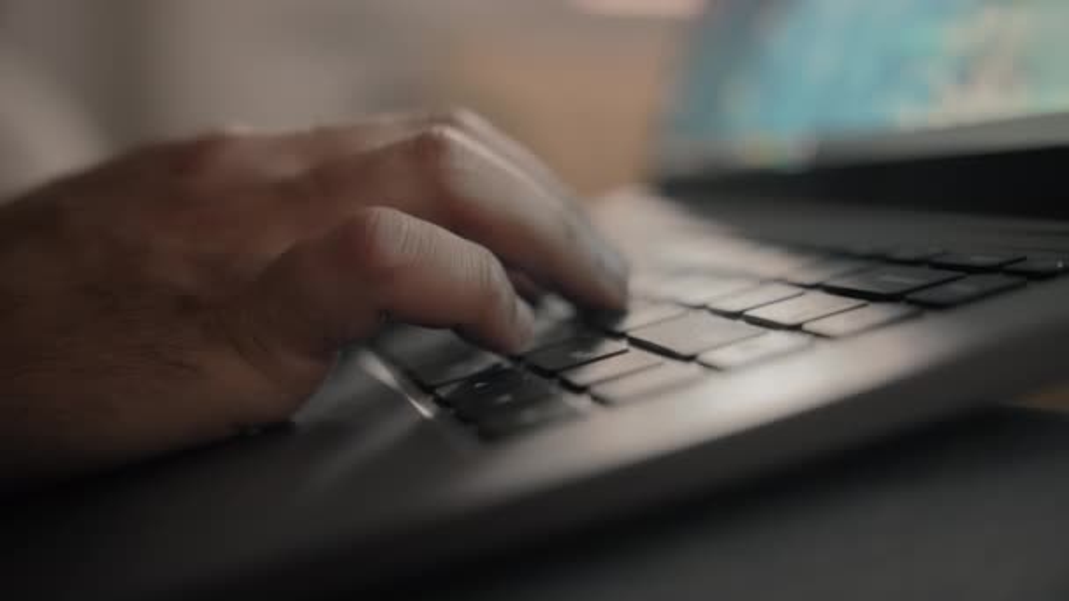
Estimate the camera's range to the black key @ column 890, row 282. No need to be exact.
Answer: Looks like 17 cm.
